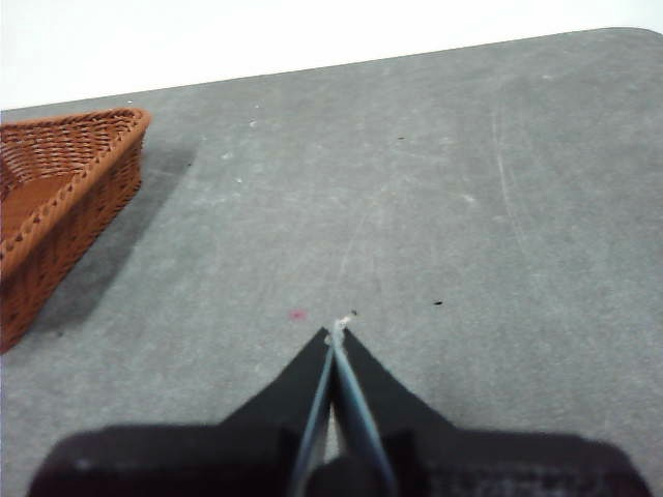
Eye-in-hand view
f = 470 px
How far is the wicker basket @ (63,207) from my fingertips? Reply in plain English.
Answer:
Approximately 26.7cm.
